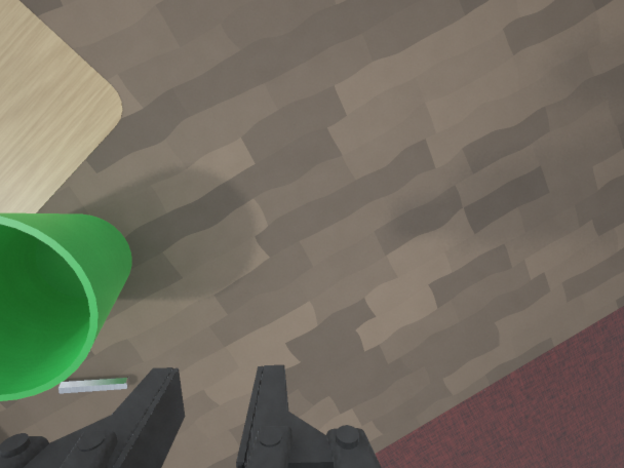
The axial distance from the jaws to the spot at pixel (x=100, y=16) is 13.8 cm.
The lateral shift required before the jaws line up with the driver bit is 11.9 cm left.
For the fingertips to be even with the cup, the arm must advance 11.1 cm.
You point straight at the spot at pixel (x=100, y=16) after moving 9.1 cm left and 13.9 cm up.
